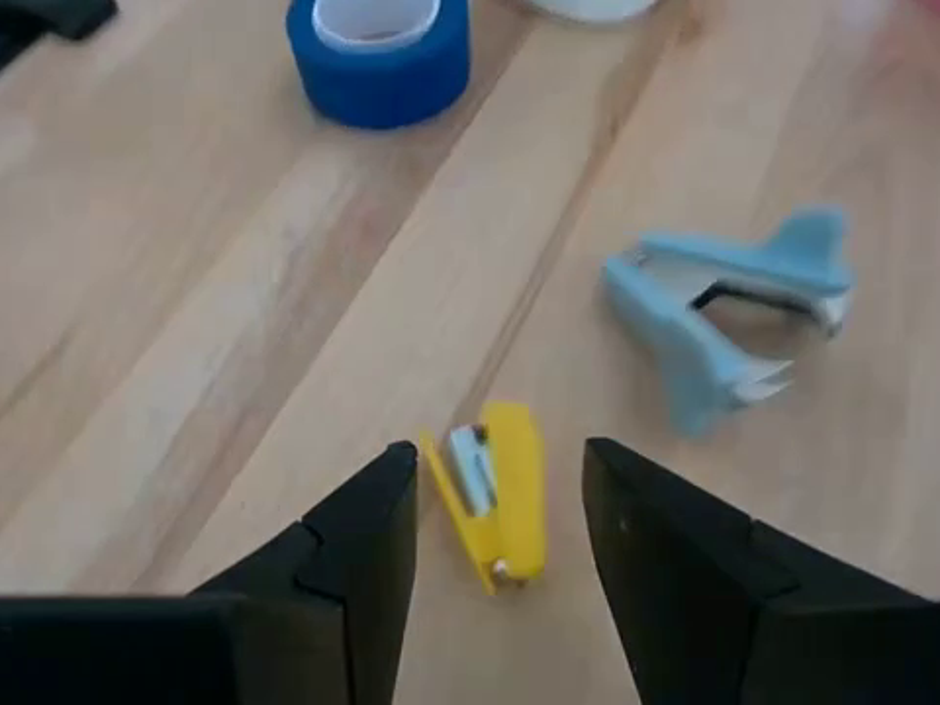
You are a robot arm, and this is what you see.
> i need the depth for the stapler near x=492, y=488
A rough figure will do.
about 13 centimetres
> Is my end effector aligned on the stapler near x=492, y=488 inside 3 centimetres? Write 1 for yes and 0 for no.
1
